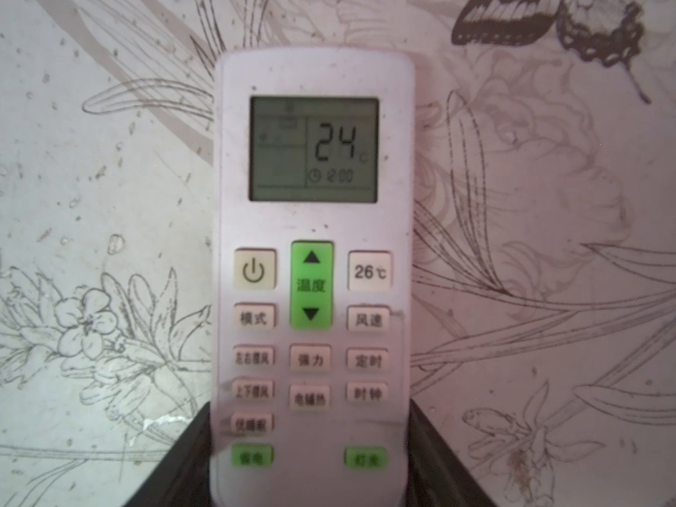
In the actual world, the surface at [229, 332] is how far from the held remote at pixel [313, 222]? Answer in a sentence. The 3D distance between the surface at [229, 332] and the held remote at pixel [313, 222] comes to 36 millimetres.
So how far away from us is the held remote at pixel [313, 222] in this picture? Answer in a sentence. The distance between the lens and the held remote at pixel [313, 222] is 79 millimetres.
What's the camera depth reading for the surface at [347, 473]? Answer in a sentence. From the lens, the surface at [347, 473] is about 81 millimetres away.
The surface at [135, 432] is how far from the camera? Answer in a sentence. Looking through the camera, the surface at [135, 432] is about 93 millimetres away.
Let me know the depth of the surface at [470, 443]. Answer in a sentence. From the viewpoint of this photo, the surface at [470, 443] is 104 millimetres away.
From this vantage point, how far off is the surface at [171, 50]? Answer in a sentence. The camera sees the surface at [171, 50] at a depth of 90 millimetres.
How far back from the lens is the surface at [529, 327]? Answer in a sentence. Seen from the camera, the surface at [529, 327] lies at a depth of 105 millimetres.
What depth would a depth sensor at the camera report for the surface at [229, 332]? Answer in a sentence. The distance from the camera to the surface at [229, 332] is 76 millimetres.
